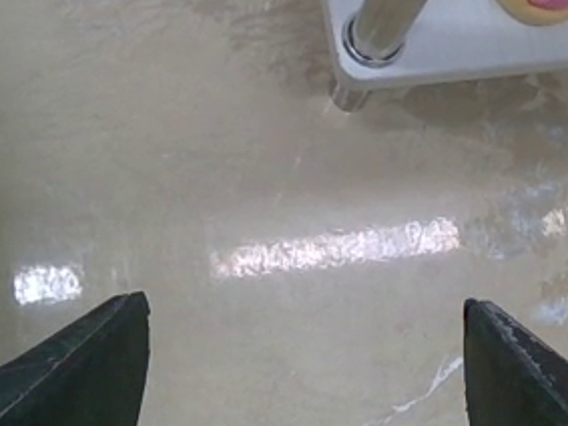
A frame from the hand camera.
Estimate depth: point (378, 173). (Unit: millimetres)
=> 426
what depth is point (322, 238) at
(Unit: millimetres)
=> 415
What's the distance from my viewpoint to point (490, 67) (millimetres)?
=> 378
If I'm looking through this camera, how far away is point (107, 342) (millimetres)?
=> 124
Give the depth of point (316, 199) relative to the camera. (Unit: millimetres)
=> 419
